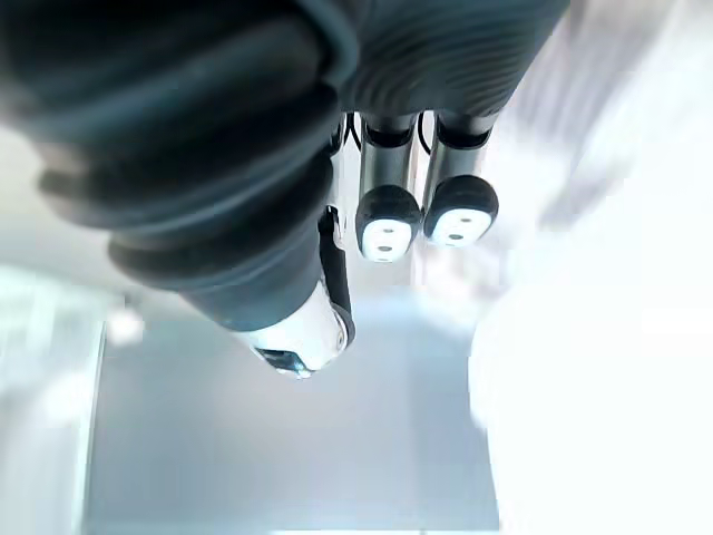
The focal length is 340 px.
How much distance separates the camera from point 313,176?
0.073m

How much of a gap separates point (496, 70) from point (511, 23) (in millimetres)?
13

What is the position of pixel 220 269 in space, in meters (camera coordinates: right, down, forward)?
(-0.026, -0.002, 0.068)

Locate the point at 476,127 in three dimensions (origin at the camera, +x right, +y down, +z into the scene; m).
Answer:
(0.042, -0.050, 0.111)

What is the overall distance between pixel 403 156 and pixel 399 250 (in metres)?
0.036

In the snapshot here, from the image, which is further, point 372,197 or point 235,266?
point 372,197

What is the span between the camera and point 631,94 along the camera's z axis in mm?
327

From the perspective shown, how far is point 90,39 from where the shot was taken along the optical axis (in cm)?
4.2

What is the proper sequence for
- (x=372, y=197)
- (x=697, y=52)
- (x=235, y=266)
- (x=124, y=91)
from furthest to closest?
(x=697, y=52)
(x=372, y=197)
(x=235, y=266)
(x=124, y=91)

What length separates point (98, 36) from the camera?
42mm

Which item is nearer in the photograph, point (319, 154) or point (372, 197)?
point (319, 154)

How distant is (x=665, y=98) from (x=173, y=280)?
1.417 feet

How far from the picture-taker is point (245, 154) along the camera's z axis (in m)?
0.057

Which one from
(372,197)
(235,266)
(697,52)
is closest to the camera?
(235,266)

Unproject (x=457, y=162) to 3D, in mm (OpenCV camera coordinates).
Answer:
(39, -42, 120)

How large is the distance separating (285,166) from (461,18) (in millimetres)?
47

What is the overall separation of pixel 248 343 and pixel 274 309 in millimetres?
22

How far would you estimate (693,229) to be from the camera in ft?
1.098

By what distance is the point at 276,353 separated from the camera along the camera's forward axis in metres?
0.113

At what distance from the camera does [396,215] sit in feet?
0.405

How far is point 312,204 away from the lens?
74 millimetres

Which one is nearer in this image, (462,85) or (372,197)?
(462,85)
